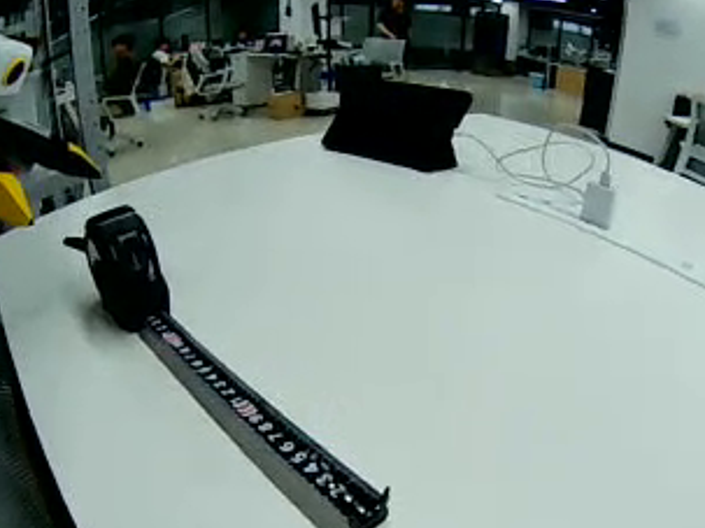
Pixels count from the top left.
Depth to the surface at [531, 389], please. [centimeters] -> 29.9
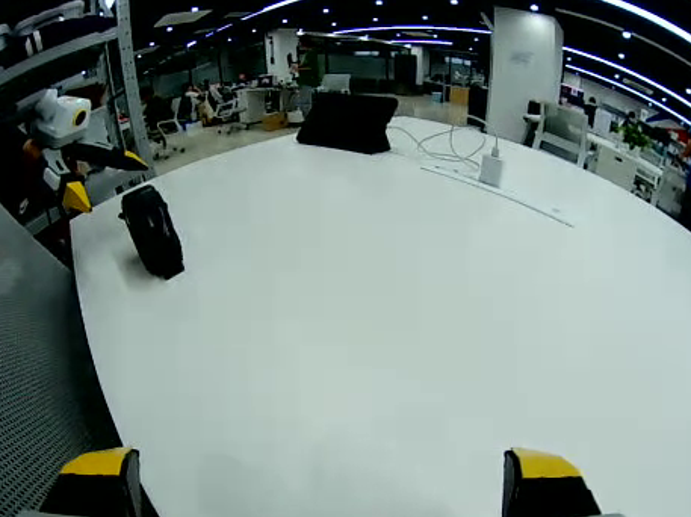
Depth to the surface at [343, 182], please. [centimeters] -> 50.8
